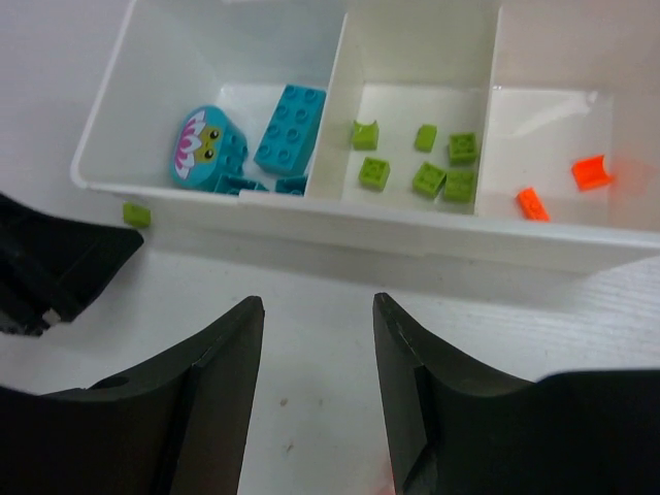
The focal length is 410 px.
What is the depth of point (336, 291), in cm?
26.9
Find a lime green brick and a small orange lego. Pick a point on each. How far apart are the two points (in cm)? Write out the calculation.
Lime green brick: pixel (374, 172), depth: about 27.1 cm
Small orange lego: pixel (590, 174), depth: about 24.1 cm
Offset across the image: about 12.6 cm
Depth offset = 27.1 - 24.1 = 3.0 cm
Total distance = sqrt(offset across the image^2 + depth offset^2) = sqrt(12.6^2 + 3.0^2) = 13.0 cm
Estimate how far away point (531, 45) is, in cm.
23.6
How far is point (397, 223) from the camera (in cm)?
17.7
